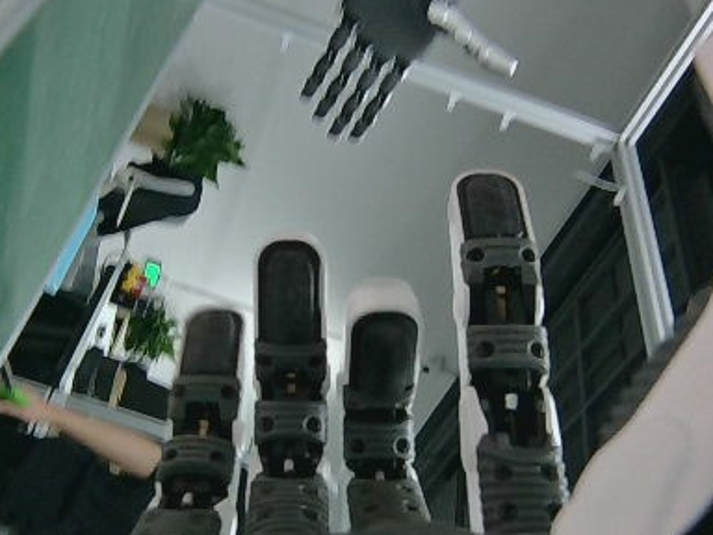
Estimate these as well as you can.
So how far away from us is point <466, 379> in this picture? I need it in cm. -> 17.4 centimeters
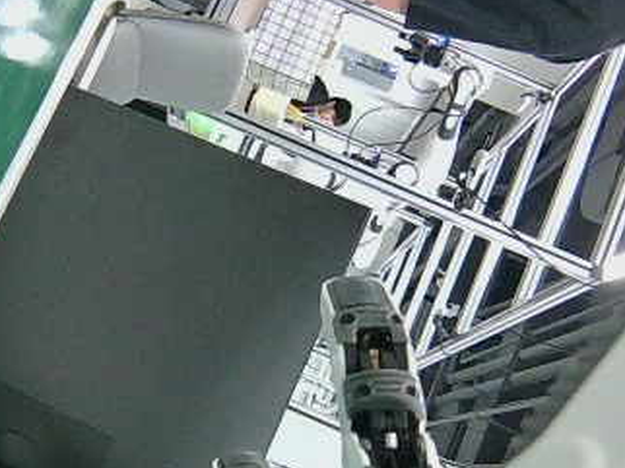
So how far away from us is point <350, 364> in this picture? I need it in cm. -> 20.2 centimeters
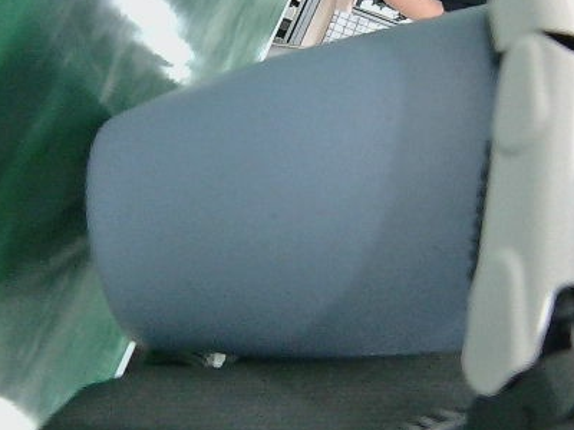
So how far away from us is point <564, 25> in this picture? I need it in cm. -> 8.7 centimeters
